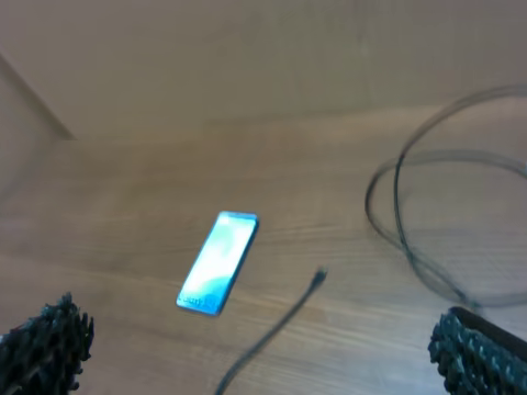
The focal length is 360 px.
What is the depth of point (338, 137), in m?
0.633
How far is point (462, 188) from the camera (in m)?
0.480
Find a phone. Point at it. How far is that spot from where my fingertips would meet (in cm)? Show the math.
Where the fingertips would meet: at (268, 326), depth ≈ 9.5 cm
Phone: at (212, 274), depth ≈ 51.9 cm
Forward = object depth − fingertip depth = 51.9 − 9.5 = 42.4 cm
Right of the fingertips ≈ -8.2 cm
Down from the fingertips ≈ 8.0 cm
Straight-line distance = √(forward² + right² + down²) = √(42.4² + (-8.2)² + 8.0²) = 43.9 cm
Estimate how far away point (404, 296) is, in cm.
41.0
